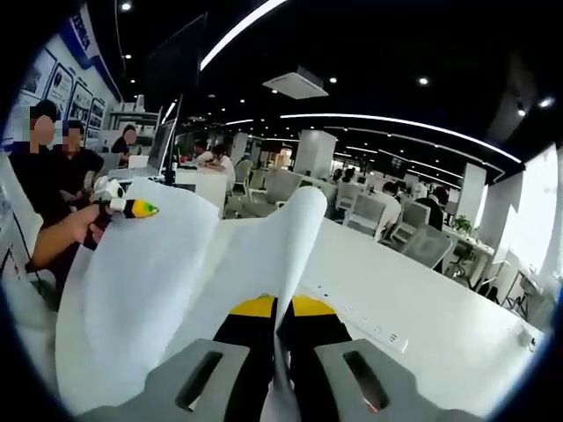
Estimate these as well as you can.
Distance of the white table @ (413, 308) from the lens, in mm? Estimated at 372 mm.
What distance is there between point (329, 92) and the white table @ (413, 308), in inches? Around 150.6 in, point to point.
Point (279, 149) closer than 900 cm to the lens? Yes
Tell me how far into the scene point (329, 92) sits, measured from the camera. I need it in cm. The depth is 303.5 cm.
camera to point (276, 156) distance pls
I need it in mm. Maybe 5496 mm.
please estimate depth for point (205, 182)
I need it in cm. Roughly 196.0 cm.
